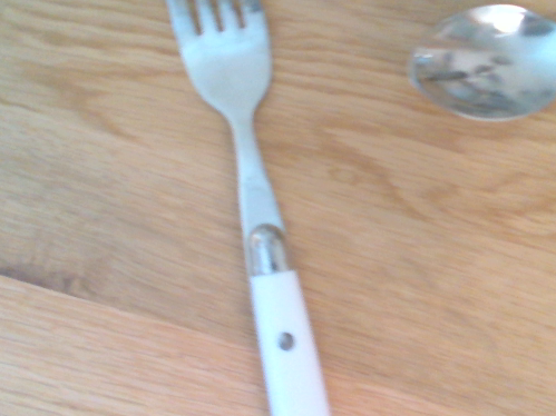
Input: What's the range from the camera to point (328,73)? Give it in mm.
Output: ~207 mm.
Input: What's the camera depth reading for point (275,224)? Give it in mm.
Output: ~197 mm.
Input: how far is it point (445,208) to point (370,49)
Give it in mm.
Output: ~54 mm.
Input: Looking at this photo, what's the depth of point (56,95)? Give it in mm.
Output: ~209 mm.
